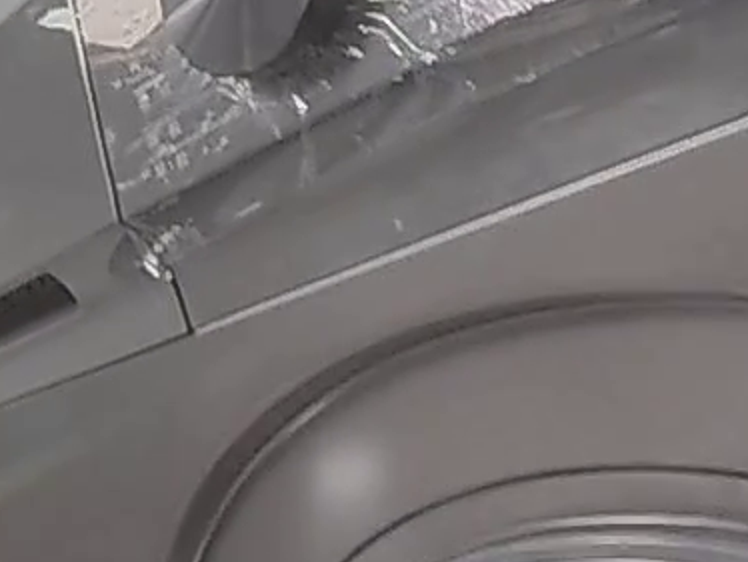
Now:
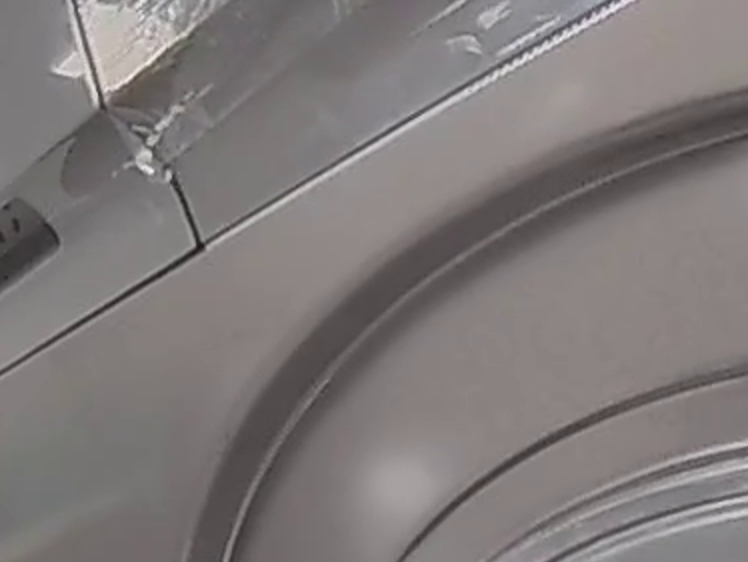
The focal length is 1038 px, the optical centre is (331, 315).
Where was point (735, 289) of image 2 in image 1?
[581, 415]
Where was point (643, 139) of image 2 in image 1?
[518, 307]
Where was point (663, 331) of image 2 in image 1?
[529, 437]
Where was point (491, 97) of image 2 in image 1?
[412, 262]
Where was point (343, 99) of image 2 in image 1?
[305, 244]
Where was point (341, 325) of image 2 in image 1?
[296, 402]
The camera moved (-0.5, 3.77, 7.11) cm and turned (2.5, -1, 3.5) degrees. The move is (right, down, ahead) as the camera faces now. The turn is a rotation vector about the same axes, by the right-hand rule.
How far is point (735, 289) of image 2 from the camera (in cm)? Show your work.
In image 1: (581, 415)
Lens distortion: too large to triangulate
Depth ≈ 18.6 cm
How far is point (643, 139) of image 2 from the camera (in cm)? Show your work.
In image 1: (518, 307)
Lens distortion: too large to triangulate
Depth ≈ 18.0 cm
